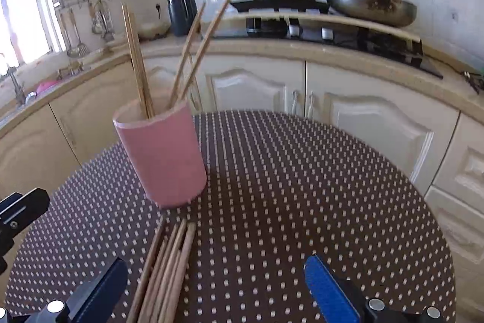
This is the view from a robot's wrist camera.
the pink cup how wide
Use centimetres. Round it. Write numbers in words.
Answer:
seven centimetres
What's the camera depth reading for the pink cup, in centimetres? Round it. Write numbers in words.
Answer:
twenty-one centimetres
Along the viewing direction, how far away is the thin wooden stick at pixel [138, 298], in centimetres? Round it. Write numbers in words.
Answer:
nineteen centimetres
